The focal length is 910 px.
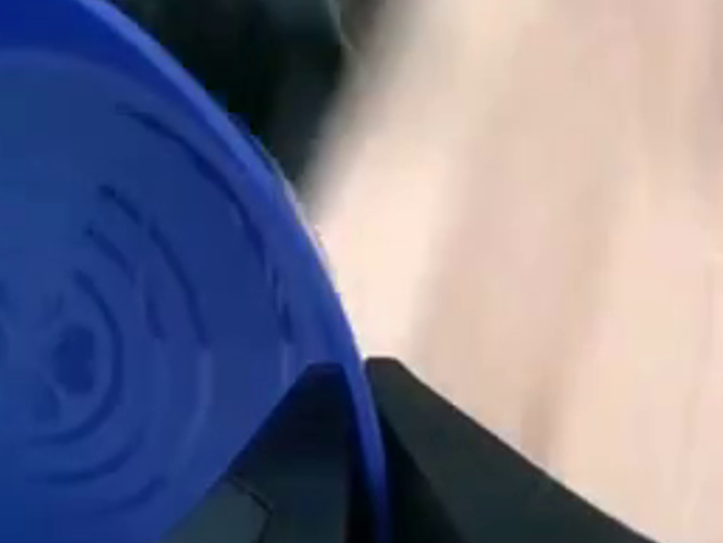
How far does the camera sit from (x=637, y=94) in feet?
1.016

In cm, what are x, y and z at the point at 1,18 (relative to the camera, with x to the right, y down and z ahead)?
(-4.8, -3.4, 11.5)

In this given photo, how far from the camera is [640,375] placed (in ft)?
0.873

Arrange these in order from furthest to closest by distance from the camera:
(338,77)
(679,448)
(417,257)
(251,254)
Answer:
1. (338,77)
2. (417,257)
3. (679,448)
4. (251,254)

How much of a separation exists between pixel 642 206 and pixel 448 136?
0.068 m

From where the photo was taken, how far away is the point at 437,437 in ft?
0.277

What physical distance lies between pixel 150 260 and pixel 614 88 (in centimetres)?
22.3

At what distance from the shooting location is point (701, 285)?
0.274 metres

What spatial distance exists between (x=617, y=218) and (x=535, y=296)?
3.6 centimetres

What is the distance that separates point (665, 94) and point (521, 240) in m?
0.069

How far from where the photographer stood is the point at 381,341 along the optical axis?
11.29 inches

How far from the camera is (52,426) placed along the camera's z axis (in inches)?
5.49

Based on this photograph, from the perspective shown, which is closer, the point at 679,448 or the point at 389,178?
the point at 679,448

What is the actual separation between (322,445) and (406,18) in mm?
290

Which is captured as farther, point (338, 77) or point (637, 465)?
point (338, 77)

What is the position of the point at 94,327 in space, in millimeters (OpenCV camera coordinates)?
(-41, 8, 135)

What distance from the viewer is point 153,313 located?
5.23 inches

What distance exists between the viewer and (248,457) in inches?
3.10

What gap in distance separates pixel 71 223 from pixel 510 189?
195mm

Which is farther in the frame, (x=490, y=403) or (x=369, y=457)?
(x=490, y=403)

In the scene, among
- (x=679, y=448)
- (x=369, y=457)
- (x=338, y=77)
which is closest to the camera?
(x=369, y=457)

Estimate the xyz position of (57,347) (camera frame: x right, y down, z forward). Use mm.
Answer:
(-47, 12, 136)

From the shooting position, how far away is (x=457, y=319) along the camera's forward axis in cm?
28.5
